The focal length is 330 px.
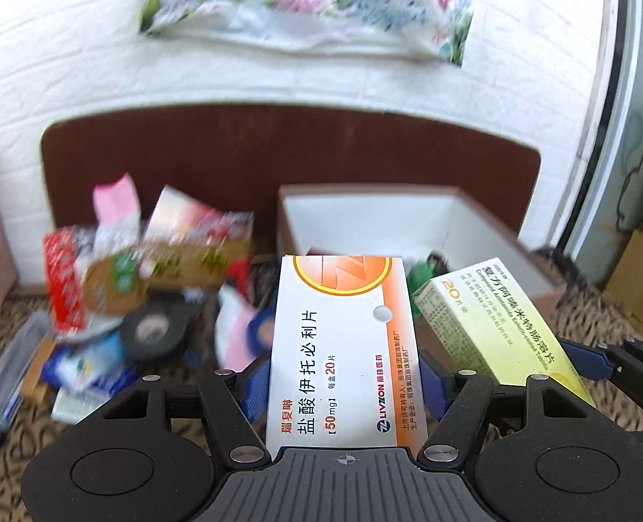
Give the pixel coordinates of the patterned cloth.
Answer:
(7,332)

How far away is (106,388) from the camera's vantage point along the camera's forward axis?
0.26 m

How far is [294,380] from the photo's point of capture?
0.13 meters

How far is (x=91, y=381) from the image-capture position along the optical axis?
255mm

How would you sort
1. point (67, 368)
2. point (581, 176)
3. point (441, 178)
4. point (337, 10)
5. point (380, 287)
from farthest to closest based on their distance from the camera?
1. point (581, 176)
2. point (441, 178)
3. point (337, 10)
4. point (67, 368)
5. point (380, 287)

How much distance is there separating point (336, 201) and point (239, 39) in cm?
27.6

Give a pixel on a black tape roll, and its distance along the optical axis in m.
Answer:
(155, 332), 0.301 m

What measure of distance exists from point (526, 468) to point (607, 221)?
117.9cm

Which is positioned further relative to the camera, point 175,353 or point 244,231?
point 244,231

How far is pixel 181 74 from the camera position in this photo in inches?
14.33

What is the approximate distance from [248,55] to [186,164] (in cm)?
17.0

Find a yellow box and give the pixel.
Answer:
[499,327]

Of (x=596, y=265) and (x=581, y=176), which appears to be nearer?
(x=581, y=176)

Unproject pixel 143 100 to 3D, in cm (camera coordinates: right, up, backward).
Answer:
(-24.4, 22.0, -36.4)

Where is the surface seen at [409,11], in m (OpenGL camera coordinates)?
(0.108, 0.334, -0.334)

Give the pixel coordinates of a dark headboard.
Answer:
(287,154)

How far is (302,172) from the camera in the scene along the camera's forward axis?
1.509ft

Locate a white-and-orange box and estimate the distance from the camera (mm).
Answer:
(343, 349), 136 mm

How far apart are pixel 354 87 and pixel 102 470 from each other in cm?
50.3

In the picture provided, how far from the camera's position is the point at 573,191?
668mm

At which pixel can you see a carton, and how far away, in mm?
[486,244], 464 mm

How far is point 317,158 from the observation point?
1.491 feet

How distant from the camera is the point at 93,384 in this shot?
0.837 feet
